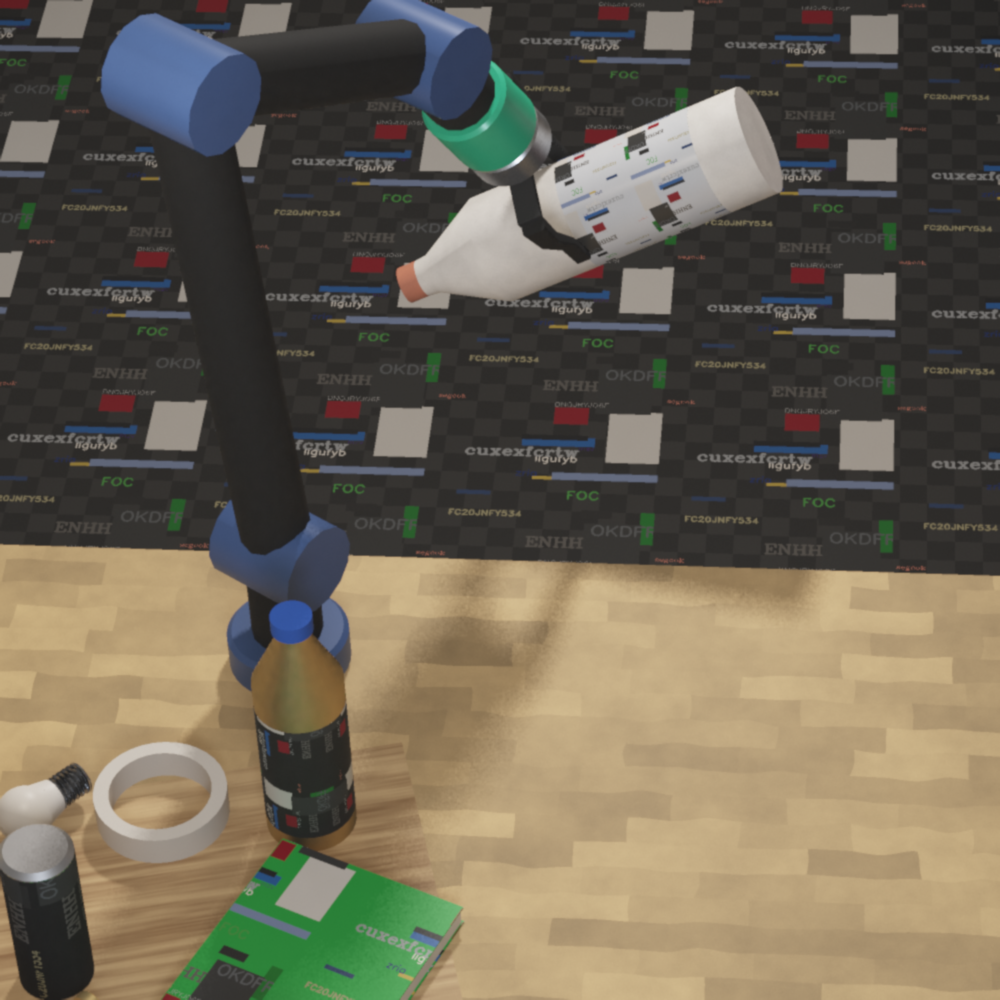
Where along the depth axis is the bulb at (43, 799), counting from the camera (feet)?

about 9.0 feet

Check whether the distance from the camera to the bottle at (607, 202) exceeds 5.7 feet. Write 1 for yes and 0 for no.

1

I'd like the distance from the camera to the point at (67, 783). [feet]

about 9.0 feet

